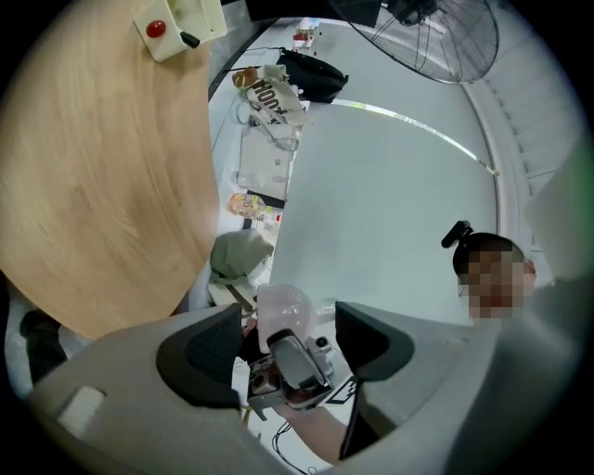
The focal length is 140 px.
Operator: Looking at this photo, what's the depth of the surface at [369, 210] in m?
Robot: 0.708
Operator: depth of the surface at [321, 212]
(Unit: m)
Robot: 0.730
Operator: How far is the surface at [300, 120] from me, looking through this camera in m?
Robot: 0.658
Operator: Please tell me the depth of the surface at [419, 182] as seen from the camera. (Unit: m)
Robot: 0.684
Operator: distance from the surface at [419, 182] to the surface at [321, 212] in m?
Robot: 0.677
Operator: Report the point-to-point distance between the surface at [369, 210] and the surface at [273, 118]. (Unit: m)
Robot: 0.701
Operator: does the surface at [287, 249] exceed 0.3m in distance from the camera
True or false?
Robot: True.
